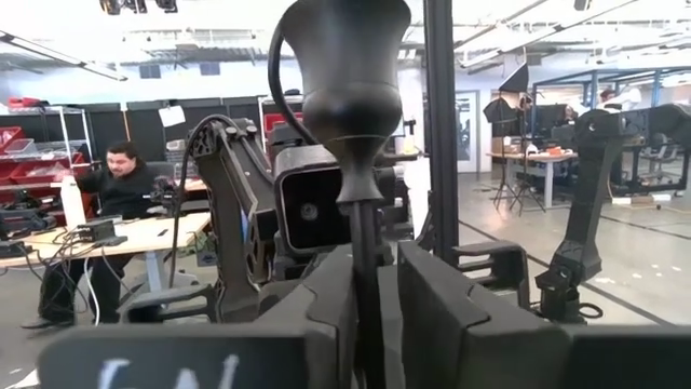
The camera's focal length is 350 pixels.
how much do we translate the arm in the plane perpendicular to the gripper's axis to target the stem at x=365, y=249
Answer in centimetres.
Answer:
Left by 0.5 cm and up by 0.8 cm.
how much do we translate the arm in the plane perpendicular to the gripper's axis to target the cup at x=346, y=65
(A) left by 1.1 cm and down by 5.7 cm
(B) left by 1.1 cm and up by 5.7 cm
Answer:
(B)
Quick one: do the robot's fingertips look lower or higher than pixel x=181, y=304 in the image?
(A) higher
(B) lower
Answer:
(A)
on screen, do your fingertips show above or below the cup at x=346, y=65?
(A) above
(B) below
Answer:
(B)
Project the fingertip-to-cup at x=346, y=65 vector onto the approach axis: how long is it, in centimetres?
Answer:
1.0 cm.
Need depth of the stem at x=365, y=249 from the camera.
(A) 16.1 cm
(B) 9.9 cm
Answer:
(B)
